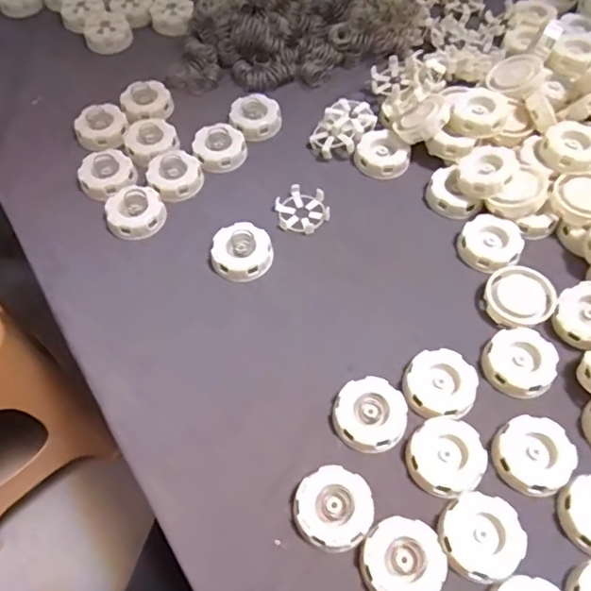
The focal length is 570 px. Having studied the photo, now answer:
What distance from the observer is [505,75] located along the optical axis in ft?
2.252

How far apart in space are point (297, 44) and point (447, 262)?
0.378m

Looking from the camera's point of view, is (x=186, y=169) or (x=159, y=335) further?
(x=186, y=169)

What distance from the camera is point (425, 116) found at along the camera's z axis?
634mm

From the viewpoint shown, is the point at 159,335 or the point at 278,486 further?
the point at 159,335

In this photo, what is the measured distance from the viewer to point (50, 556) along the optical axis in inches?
43.94

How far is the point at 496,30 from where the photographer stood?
0.780m

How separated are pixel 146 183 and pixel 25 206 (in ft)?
0.459

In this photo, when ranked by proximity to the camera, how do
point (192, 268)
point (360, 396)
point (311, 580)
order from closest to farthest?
point (311, 580) → point (360, 396) → point (192, 268)

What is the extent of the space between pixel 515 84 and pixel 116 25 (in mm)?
537

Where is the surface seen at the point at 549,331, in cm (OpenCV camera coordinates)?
(24.4, 3.5, 54.6)

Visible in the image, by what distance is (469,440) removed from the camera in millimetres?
471

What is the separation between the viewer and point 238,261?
0.581 m

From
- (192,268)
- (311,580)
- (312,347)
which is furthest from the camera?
(192,268)

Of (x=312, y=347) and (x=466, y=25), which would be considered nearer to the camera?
(x=312, y=347)

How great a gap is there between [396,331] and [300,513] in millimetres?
196

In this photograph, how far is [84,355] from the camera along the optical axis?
547 millimetres

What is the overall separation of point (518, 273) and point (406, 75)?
0.290 metres

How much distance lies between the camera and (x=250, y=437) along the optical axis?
49.8 cm

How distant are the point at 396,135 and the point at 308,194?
4.97 inches

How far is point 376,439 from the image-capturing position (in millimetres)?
480

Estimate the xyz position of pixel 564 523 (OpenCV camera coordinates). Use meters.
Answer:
(0.212, 0.180, 0.448)

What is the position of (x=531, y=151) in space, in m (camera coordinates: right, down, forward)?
(0.258, -0.158, 0.623)
